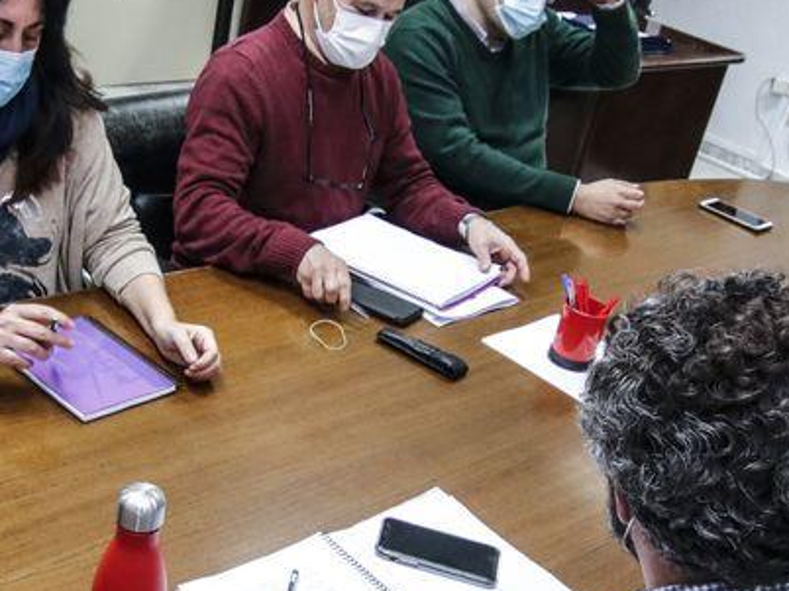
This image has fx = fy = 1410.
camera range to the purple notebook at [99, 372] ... 1.58 m
